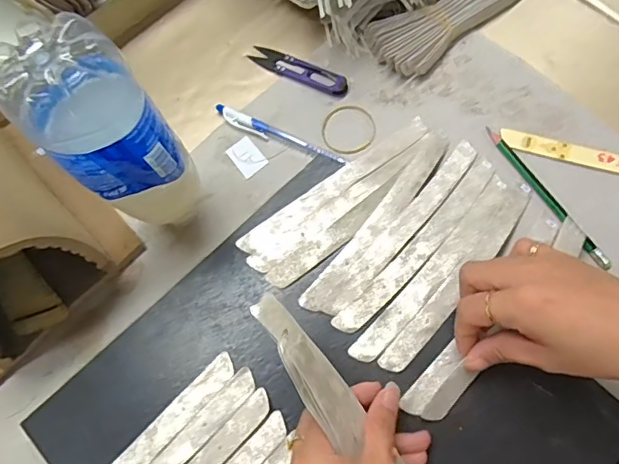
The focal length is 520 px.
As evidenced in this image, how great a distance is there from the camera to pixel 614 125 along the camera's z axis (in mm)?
437

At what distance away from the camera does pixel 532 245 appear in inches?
13.76

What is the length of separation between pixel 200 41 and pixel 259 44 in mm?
56

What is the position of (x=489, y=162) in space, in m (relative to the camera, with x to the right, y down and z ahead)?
(0.152, -0.059, 0.433)

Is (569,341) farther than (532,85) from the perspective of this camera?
No

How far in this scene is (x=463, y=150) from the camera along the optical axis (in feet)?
1.431

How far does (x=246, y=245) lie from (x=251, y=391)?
107mm

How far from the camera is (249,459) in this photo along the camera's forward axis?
35.1 centimetres

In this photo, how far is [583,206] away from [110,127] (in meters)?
0.353

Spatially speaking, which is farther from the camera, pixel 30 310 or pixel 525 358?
pixel 30 310

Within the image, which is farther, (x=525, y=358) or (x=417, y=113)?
(x=417, y=113)

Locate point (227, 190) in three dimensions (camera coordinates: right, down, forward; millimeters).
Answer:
(-70, -36, 447)

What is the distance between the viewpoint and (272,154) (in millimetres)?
455

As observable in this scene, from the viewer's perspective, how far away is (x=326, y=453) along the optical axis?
0.292 metres

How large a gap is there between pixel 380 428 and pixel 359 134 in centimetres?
24.6

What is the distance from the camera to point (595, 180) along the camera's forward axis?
41.6 centimetres

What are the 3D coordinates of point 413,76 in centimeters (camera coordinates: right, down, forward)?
(9.4, -14.0, 46.4)

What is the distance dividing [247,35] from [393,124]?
17.0 cm

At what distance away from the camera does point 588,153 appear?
424 mm

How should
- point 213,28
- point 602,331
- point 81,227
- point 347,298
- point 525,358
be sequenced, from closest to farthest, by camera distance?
point 602,331 → point 525,358 → point 347,298 → point 81,227 → point 213,28

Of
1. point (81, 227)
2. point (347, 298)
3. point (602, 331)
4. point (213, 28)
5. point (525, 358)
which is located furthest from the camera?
point (213, 28)

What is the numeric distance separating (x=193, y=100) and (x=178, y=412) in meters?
0.271

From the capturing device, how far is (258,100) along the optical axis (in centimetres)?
47.8
